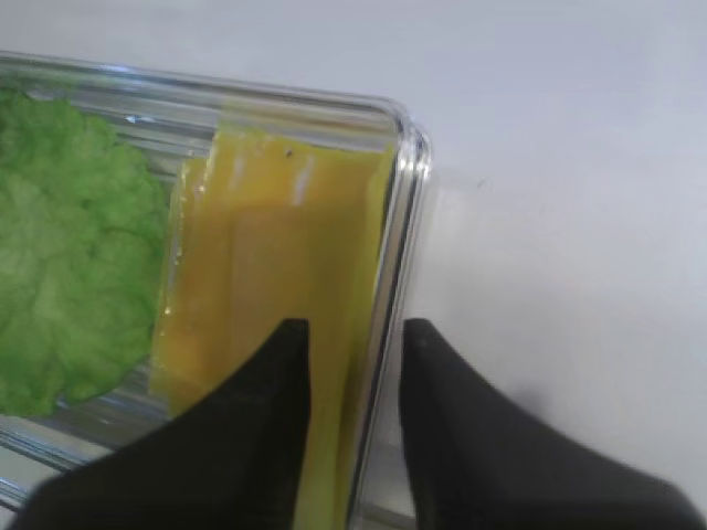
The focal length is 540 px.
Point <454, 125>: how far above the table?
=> 0.0 cm
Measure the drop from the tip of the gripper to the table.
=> 7.5 cm
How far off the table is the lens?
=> 19.1 cm
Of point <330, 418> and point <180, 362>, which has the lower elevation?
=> point <180, 362>
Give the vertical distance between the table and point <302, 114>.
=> 2.0 cm
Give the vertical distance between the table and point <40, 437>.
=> 3.1 cm
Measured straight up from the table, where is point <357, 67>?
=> 0.0 cm
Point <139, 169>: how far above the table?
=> 2.9 cm
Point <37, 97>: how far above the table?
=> 3.3 cm
